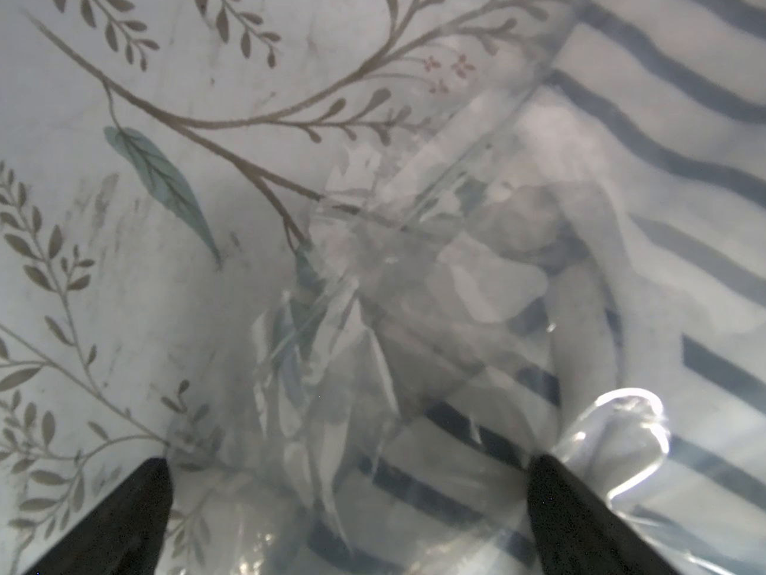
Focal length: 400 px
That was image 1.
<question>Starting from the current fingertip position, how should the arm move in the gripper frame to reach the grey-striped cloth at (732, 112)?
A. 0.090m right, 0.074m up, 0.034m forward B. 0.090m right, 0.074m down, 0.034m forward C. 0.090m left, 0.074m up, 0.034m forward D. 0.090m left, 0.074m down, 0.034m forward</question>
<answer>A</answer>
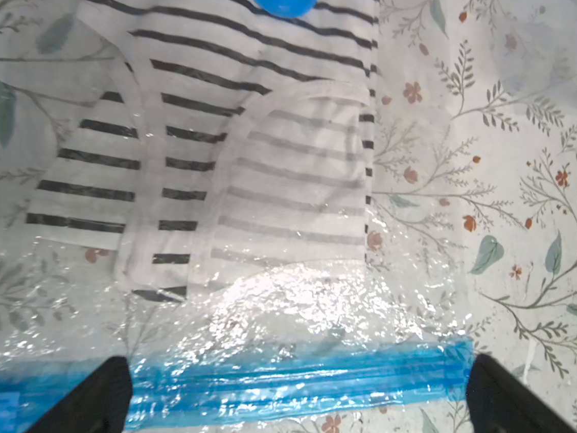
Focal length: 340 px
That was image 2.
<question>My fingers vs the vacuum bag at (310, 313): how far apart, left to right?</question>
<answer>0.009m right</answer>
